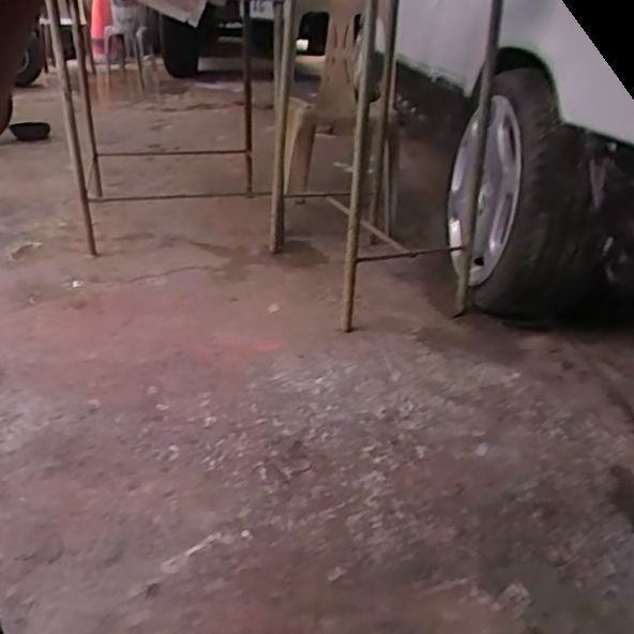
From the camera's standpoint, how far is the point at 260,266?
188.4 centimetres

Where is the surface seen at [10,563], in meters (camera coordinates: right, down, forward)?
(-0.436, 0.351, 0.871)

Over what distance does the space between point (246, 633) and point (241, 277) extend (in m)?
1.156

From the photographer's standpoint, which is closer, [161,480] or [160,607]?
[160,607]

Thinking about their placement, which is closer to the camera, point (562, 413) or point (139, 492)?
point (139, 492)

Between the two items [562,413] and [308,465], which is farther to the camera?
[562,413]

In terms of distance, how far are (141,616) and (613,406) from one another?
1.067 metres

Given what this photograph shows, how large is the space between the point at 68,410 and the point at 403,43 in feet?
6.068

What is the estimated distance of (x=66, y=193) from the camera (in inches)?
88.19

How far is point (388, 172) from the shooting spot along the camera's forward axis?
2.053 m

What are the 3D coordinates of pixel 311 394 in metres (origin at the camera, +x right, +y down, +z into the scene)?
(-0.013, 0.165, 1.305)

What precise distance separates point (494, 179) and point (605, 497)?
0.766 meters

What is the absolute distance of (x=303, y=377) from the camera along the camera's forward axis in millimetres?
1362

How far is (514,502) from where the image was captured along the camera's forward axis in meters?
1.084

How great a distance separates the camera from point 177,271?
1877 millimetres

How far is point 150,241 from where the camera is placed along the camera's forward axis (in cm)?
206.4

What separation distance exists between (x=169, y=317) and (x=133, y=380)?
0.339m

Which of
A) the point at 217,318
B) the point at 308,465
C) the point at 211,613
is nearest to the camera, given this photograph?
the point at 211,613

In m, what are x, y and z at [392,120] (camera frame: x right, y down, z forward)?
(0.239, -0.621, 1.938)

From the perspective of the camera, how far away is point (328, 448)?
1139 millimetres

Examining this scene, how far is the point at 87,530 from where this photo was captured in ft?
3.097

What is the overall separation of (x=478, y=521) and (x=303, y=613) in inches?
14.33

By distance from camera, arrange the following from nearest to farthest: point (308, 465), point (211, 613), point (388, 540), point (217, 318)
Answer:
point (211, 613)
point (388, 540)
point (308, 465)
point (217, 318)
